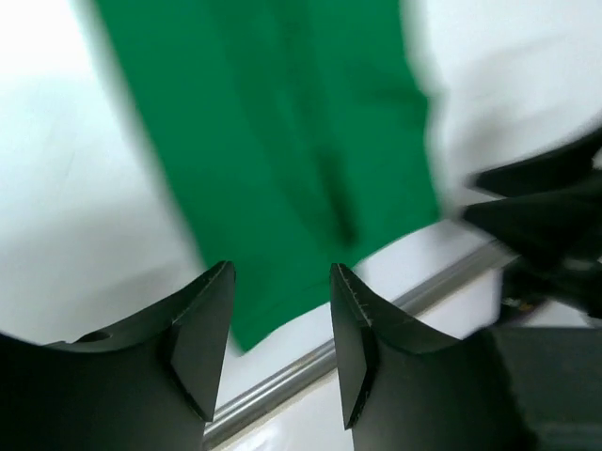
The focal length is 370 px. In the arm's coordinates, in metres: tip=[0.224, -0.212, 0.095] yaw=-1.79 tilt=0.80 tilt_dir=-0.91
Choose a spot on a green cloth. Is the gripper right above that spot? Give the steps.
Green cloth: at (283, 121)
Going straight down, the gripper lands at: (209, 224)
Gap right in the image ≈ 0.049 m
Gap up in the image ≈ 0.057 m
Image right, in the arm's axes = (cos(yaw), sin(yaw)) = (cos(-1.79), sin(-1.79)) = (-0.217, -0.976)
Image up, in the arm's axes = (-sin(yaw), cos(yaw)) = (0.976, -0.217)
Move = gap right × image right + gap up × image up = 0.049 × (-0.217, -0.976) + 0.057 × (0.976, -0.217) = (0.045, -0.060) m
New position = tip + move = (0.224, -0.212) + (0.045, -0.060) = (0.269, -0.272) m
Length of the move = √(0.045² + (-0.060)²) = 0.075 m
Lined up (within 0.02 m)? 0.075 ≥ 0.02, so no
